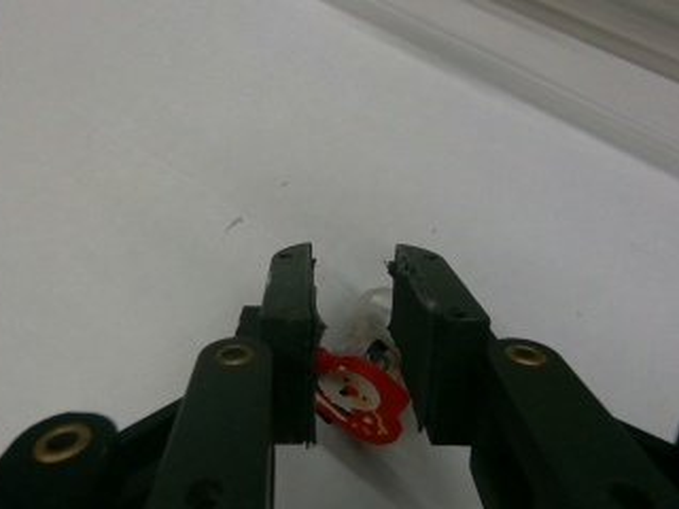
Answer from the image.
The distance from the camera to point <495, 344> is 7 cm.
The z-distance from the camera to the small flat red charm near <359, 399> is 8 cm.
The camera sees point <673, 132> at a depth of 15 cm.
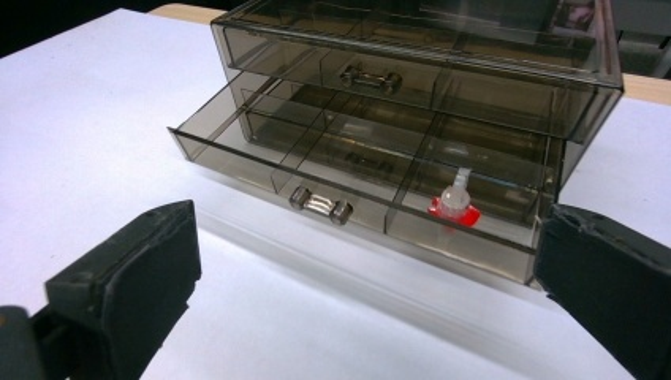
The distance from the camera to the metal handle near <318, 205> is 19 cm.
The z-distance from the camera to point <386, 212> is 17 cm.
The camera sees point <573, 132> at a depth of 17 cm.
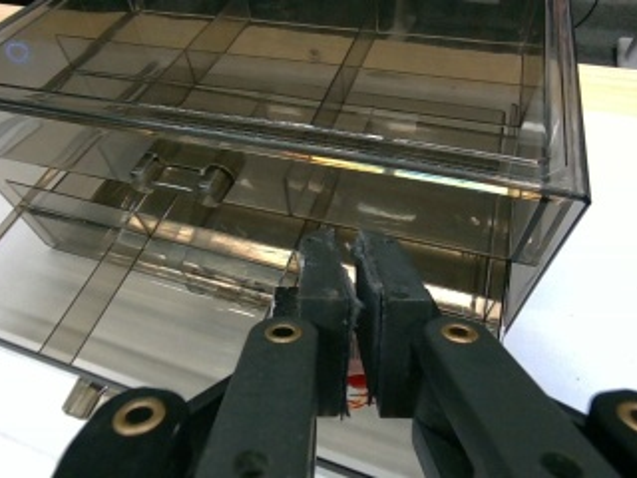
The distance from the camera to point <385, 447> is 17 cm.
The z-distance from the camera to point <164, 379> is 19 cm.
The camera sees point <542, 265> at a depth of 13 cm.
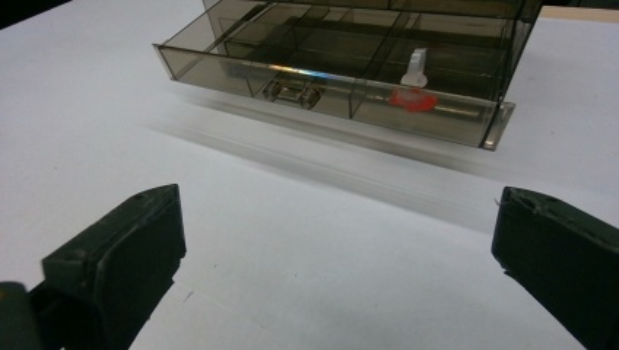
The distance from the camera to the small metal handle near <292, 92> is 19 cm.
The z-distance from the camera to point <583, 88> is 24 cm.
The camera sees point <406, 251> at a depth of 16 cm.
